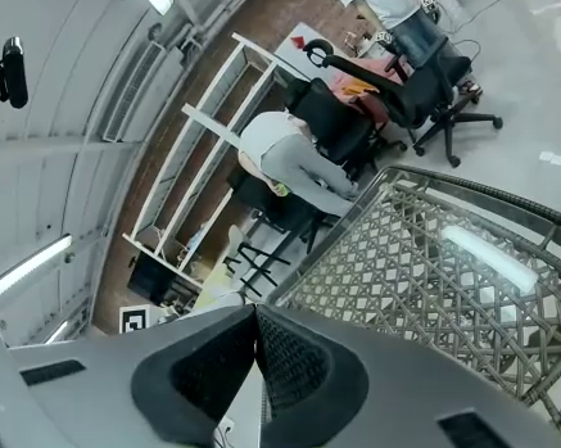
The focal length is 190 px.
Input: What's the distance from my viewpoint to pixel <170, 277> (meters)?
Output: 2.842 meters
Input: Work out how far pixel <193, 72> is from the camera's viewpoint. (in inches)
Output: 80.0 inches
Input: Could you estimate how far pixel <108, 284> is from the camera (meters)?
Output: 3.242 meters
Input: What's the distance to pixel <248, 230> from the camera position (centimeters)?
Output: 279.6 centimeters
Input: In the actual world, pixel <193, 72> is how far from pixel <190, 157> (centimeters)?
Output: 119.4 centimeters
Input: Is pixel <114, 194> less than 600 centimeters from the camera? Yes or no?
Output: Yes
